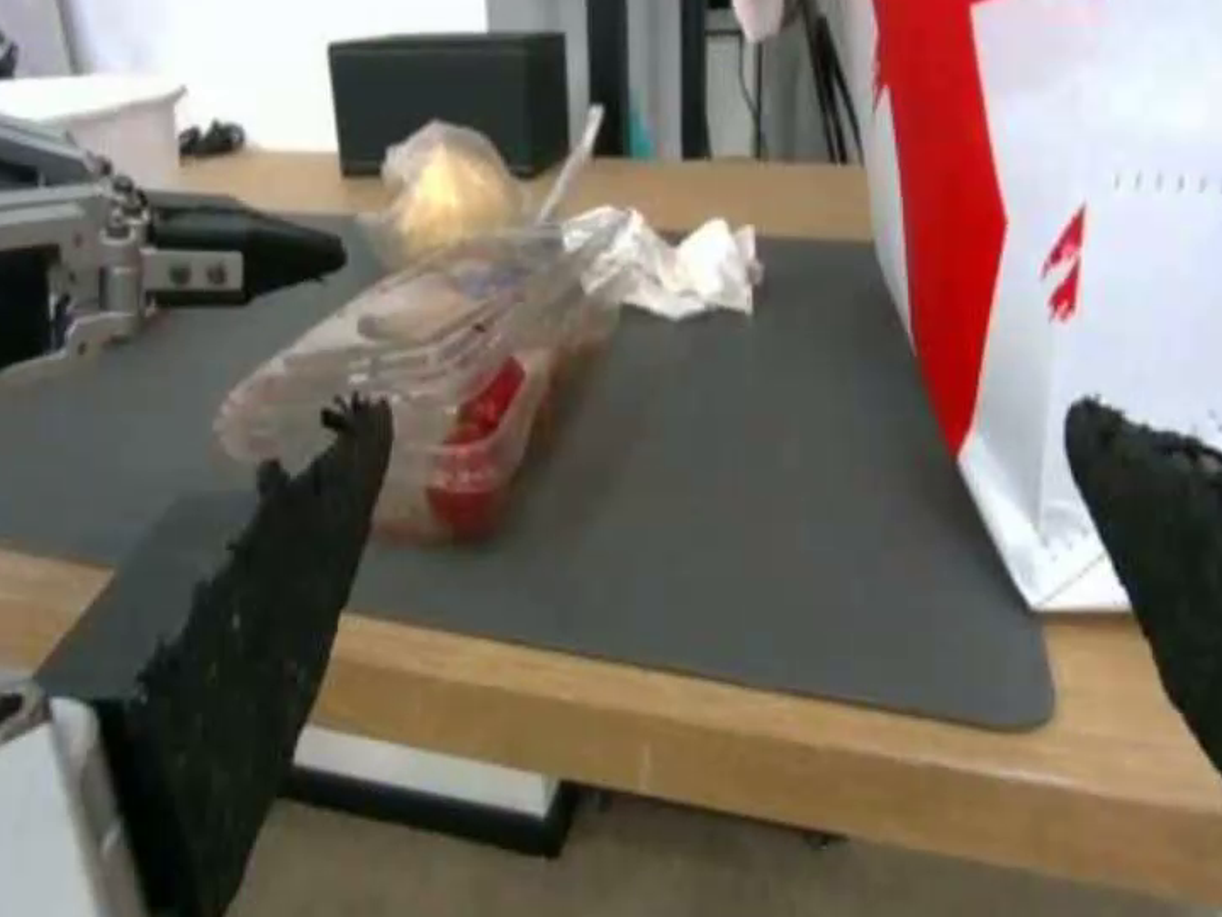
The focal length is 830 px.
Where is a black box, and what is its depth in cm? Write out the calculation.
Pixel: (491, 82)
Edges: (335, 107), (566, 103)
Size in the image = √((566 − 335)² + (107 − 103)²) = 231 px
Actual size ≈ 22.3 cm
Distance from the camera = focal length × actual size / size in the image = 830 × 22.3 / 231 = 80.1 cm
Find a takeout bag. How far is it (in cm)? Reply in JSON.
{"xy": [1165, 51], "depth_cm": 20.4}
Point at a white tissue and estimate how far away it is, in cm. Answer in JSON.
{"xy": [695, 277], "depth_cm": 46.5}
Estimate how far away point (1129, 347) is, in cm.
22.2
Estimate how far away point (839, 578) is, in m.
0.270
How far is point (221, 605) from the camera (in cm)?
8.1
